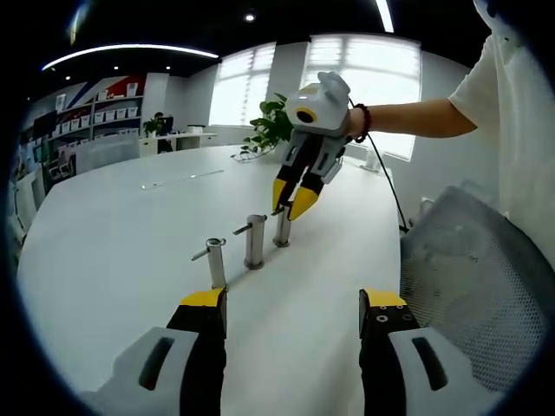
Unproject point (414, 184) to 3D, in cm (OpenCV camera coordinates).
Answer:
(161.6, -35.4, 196.5)

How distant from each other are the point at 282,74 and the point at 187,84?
343.8 cm

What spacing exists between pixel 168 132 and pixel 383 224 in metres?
3.790

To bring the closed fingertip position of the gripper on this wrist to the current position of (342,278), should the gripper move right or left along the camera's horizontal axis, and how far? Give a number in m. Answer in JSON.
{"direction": "right", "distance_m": 0.064}

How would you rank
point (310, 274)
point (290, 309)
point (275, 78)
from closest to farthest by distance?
point (290, 309) → point (310, 274) → point (275, 78)

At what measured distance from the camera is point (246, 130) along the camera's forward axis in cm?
310.3

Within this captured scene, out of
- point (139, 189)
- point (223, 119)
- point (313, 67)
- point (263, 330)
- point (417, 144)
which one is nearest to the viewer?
point (263, 330)

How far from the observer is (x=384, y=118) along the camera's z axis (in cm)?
24.5

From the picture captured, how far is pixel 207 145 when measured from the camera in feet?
9.514

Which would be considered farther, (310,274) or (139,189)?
(139,189)

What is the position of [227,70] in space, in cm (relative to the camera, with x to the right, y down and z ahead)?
(-139.8, -313.2, 300.0)

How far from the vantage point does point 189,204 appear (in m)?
0.339

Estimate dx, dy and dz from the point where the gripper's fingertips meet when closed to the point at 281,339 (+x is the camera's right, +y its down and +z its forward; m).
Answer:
(-0.012, 0.055, 0.018)

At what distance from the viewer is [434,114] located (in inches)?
7.92

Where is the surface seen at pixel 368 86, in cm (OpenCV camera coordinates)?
(104.4, -168.5, 187.7)

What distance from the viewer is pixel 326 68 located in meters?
2.067

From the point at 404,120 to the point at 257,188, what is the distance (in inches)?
15.01

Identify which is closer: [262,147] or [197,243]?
[197,243]

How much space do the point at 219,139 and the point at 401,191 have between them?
11.701 feet

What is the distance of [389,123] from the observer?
247 mm

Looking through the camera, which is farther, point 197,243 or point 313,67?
point 313,67

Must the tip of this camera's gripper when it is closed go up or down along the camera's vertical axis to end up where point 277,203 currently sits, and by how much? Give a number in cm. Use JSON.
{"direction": "up", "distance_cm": 7.0}

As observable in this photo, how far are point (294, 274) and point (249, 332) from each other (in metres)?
0.096

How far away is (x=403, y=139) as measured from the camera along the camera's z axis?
189.8 cm

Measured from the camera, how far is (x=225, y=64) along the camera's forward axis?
2.983 meters

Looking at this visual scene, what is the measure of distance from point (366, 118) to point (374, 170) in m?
1.184

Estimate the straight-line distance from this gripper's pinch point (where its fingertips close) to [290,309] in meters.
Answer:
0.066
